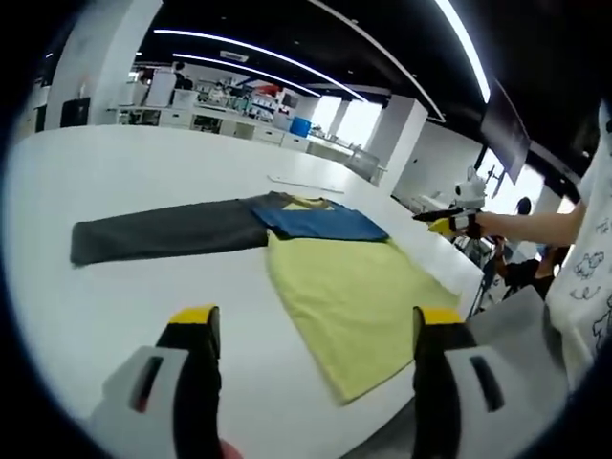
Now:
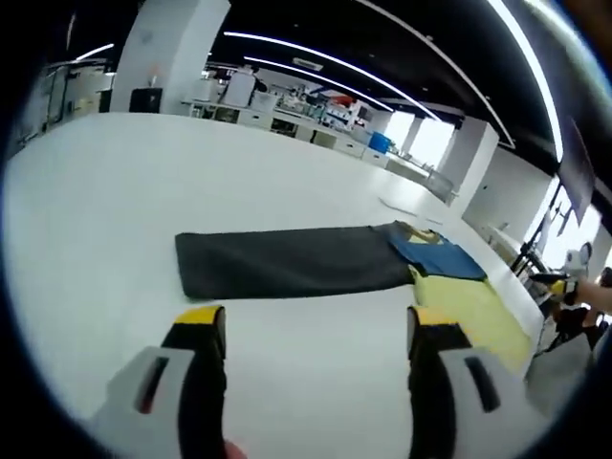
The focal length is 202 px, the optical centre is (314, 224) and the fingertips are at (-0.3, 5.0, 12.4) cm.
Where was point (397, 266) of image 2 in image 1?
[252, 230]
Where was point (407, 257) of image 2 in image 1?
[268, 222]
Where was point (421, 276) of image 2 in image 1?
[278, 238]
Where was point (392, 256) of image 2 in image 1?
[253, 222]
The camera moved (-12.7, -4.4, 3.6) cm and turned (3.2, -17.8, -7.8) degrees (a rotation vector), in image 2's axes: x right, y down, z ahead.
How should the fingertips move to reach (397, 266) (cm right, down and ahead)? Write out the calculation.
Match in image 1: (252, 230)
Lens distortion: too large to triangulate
Depth ≈ 29.1 cm
Right of the camera ≈ 12.9 cm
Down from the camera ≈ 6.5 cm
From the fingertips = (right, down, depth) - fingertips = (12.9, 6.5, 29.1) - (-0.3, 5.0, 12.4) = (13.2, 1.5, 16.7) cm
Would closing now pinch that exact spot? no
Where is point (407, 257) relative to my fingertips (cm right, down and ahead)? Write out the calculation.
Match in image 1: (268, 222)
Lens distortion: too large to triangulate
Depth ≈ 31.4 cm
Right of the camera ≈ 15.8 cm
Down from the camera ≈ 5.6 cm
From the fingertips = (right, down, depth) - fingertips = (15.8, 5.6, 31.4) - (-0.3, 5.0, 12.4) = (16.1, 0.6, 19.0) cm
Would closing now pinch that exact spot? no
